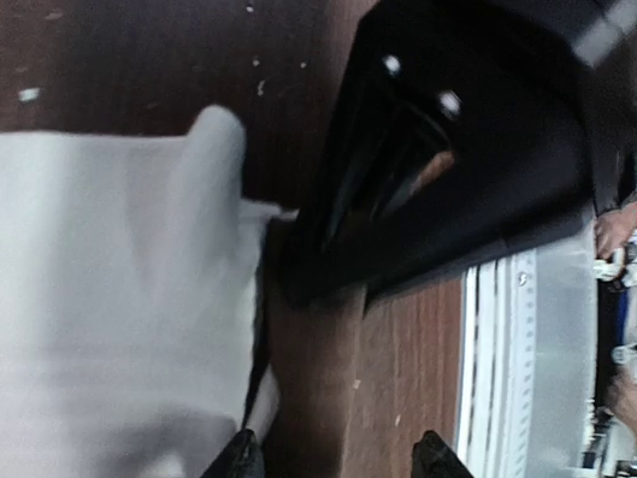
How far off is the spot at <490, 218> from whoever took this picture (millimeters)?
About 74mm from the camera.
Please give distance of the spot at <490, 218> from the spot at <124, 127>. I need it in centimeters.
Best guess: 8.5cm.
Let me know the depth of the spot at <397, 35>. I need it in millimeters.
It's 85mm away.
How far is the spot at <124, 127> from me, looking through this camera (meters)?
Close to 0.089m.
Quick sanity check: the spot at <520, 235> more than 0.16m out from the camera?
no
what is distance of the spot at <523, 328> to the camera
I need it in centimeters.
Somewhere near 26.0cm.
